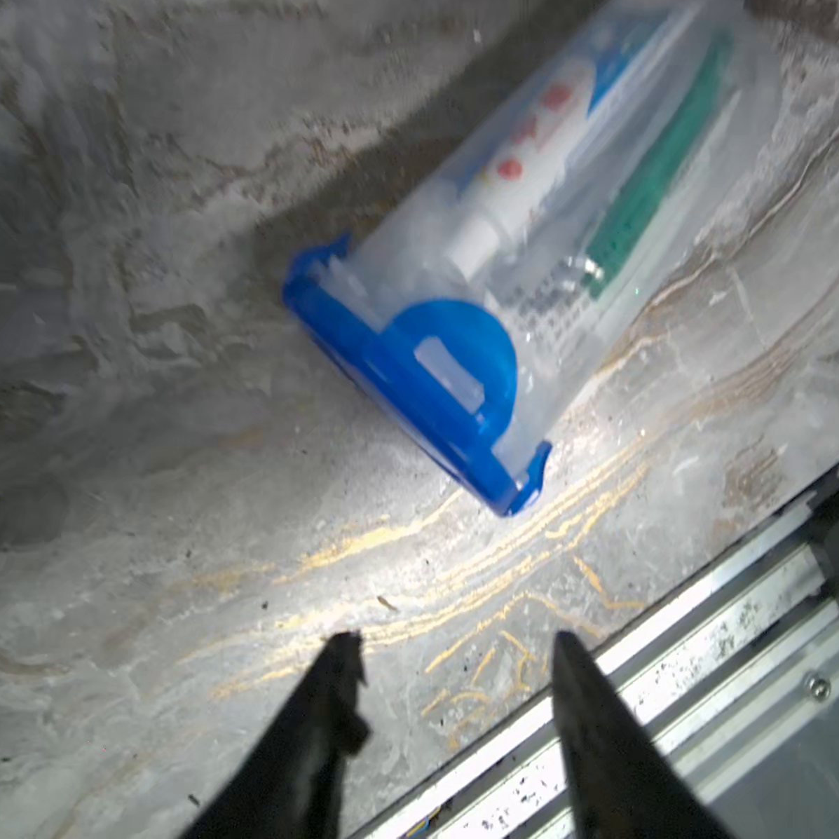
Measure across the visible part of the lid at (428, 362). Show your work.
True span ~ 3.3 cm
Edges: (383, 409), (482, 308)
Span in the image = sqrt((482 - 383)**2 + (409 - 308)**2) = 141 px
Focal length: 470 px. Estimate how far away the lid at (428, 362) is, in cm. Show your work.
Depth = focal length * true span / span in the image = 470 * 3.3 / 141 = 11.0 cm
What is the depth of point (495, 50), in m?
0.183
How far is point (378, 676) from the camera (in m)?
0.193
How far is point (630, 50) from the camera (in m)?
0.132
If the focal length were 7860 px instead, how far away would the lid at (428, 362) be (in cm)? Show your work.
Depth = focal length * true span / span in the image = 7860 * 3.3 / 141 = 184.0 cm
